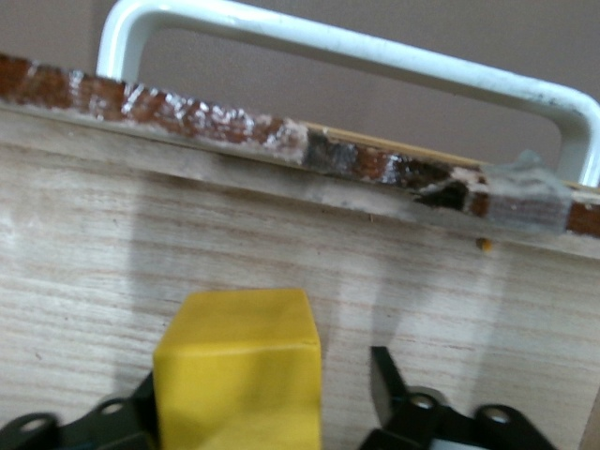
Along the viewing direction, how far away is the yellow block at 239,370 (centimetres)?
10.5
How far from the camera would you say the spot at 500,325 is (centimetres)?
16.8
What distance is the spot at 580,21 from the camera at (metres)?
0.240
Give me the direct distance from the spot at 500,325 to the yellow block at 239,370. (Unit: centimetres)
12.7
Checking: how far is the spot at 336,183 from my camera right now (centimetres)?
10.2
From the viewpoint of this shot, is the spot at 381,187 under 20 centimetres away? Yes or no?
yes
